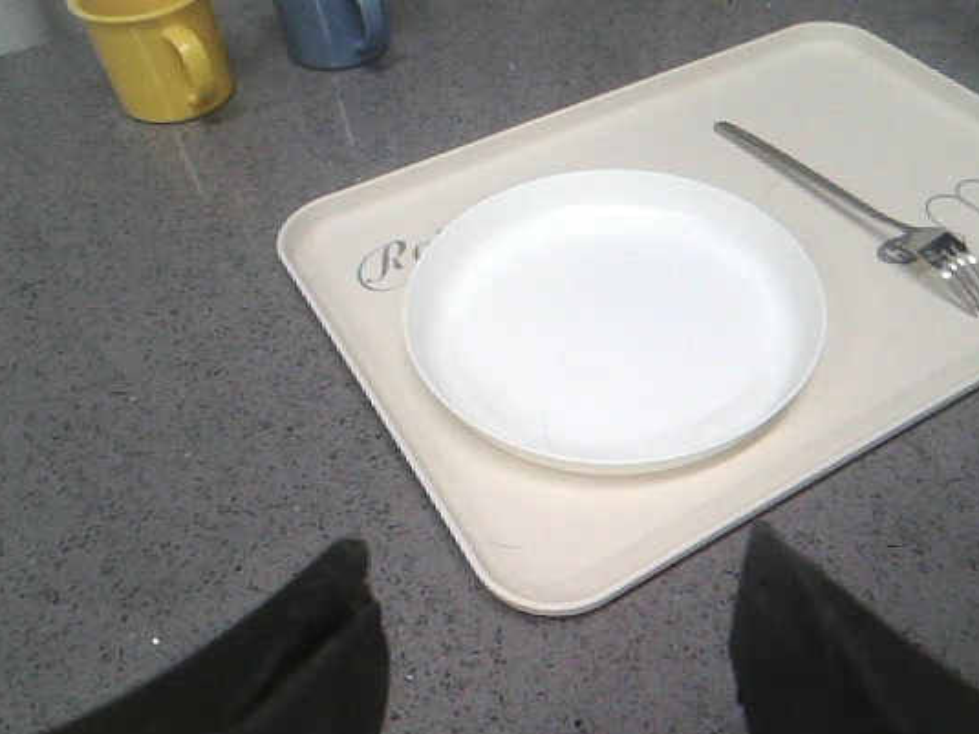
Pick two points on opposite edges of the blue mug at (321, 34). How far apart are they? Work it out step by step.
Physical size: about 6.5 cm
Edge pixels: (284, 34), (388, 34)
Apparent size = 388 - 284 = 104 px
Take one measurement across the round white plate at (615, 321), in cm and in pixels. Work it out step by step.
Physical size: about 18.0 cm
Edge pixels: (405, 322), (824, 322)
Apparent size = 824 - 405 = 419 px
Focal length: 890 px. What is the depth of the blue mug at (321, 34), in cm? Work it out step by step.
Distance = focal length * physical size / apparent size = 890 * 6.5 / 104 = 55.6 cm
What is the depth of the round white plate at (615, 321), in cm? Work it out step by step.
Distance = focal length * physical size / apparent size = 890 * 18.0 / 419 = 38.2 cm
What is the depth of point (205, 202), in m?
0.477
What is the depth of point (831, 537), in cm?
33.0
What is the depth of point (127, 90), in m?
0.511
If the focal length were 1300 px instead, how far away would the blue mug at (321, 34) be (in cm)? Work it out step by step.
Distance = focal length * physical size / apparent size = 1300 * 6.5 / 104 = 81.2 cm
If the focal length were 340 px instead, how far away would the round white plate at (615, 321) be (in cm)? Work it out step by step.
Distance = focal length * physical size / apparent size = 340 * 18.0 / 419 = 14.6 cm
